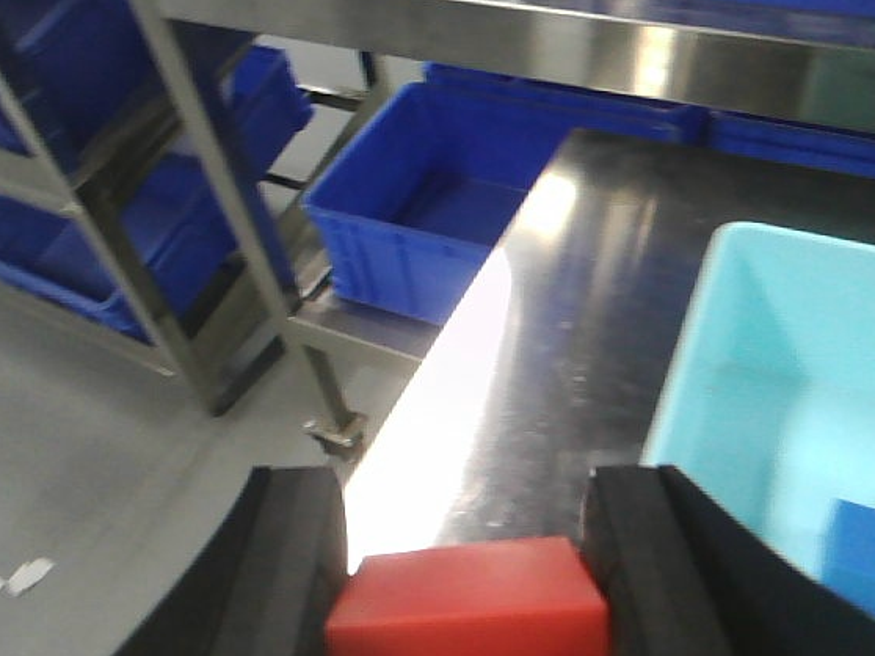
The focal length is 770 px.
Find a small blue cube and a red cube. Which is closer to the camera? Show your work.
Small blue cube: at (874, 546), depth: about 32.7 cm
Red cube: at (483, 626), depth: about 9.0 cm
Compare the depths: 9.0 < 32.7
Closer: red cube
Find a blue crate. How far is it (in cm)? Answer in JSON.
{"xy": [803, 151], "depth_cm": 85.3}
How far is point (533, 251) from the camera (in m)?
0.509
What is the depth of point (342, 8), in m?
0.629
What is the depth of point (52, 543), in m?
1.205
